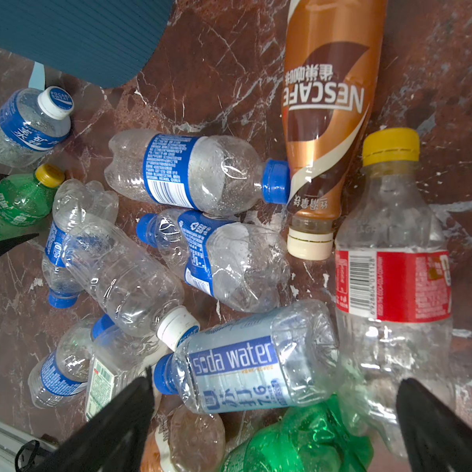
> Using the usual image convention with the origin at the top-left corner, which has a smaller row index: the blue-labelled bottle located at (x=261, y=361) or the brown bottle located at (x=334, y=32)?
[A] the brown bottle [B] the blue-labelled bottle
A
> If this photo were flipped top-to-bottom, would the brown bottle located at (x=334, y=32) appear to the left or right of the white cap located at (x=54, y=99)?
[A] right [B] left
A
> A curtain drawn across the picture starting from the right side would cover which first, the white cap located at (x=54, y=99) or the blue-labelled bottle located at (x=261, y=361)?
[A] the white cap [B] the blue-labelled bottle
B
> To bring the camera into contact with one of the brown bottle located at (x=334, y=32) or the white cap located at (x=54, y=99), which needs more travel?
[A] the brown bottle [B] the white cap
B
> After rotating the image a quarter turn to the right, would the brown bottle located at (x=334, y=32) sit below or above the blue-labelled bottle located at (x=261, y=361)?
[A] below [B] above
A
